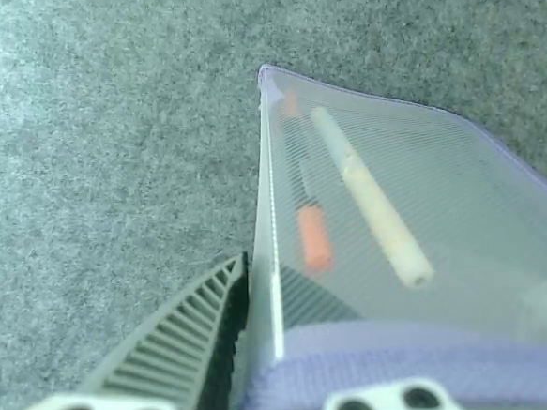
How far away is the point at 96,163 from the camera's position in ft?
0.76

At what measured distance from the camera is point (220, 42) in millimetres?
218

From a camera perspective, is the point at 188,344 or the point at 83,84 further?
the point at 83,84

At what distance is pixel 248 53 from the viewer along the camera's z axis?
8.72 inches

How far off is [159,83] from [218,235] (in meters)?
0.09

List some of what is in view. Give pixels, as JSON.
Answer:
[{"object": "cream pen", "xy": [373, 202]}]

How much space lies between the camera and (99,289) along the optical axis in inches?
9.88

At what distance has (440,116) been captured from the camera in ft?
0.80

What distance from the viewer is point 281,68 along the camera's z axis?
22.5 cm

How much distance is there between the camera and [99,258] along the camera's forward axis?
0.24m

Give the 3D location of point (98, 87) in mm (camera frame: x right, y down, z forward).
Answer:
(-90, -60, 220)

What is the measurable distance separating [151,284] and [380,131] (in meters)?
0.15

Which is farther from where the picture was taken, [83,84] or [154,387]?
[83,84]

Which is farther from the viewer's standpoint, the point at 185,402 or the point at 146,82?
the point at 146,82

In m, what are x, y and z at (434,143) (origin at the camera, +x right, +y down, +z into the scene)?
(0.083, -0.032, 0.219)

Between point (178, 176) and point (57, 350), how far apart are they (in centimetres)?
13.1

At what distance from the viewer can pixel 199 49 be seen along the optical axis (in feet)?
0.72

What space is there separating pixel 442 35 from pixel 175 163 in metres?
0.16
